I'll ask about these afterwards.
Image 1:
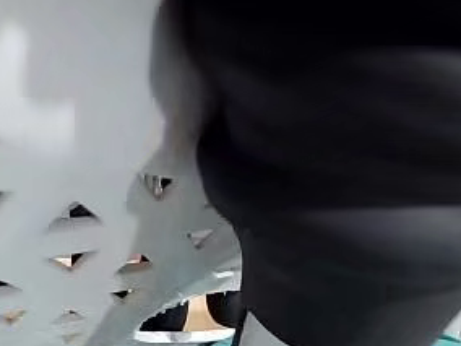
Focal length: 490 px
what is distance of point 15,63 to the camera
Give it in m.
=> 0.049 m
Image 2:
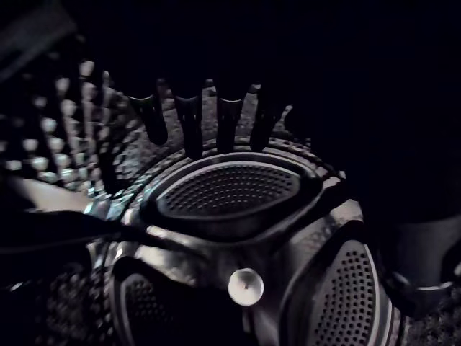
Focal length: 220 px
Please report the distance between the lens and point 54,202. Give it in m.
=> 0.096 m
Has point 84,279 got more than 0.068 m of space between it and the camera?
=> yes
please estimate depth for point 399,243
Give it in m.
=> 0.068 m
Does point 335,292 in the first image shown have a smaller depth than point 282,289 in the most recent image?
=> yes
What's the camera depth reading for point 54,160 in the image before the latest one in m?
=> 0.060 m
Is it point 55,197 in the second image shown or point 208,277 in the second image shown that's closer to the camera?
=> point 55,197 in the second image shown
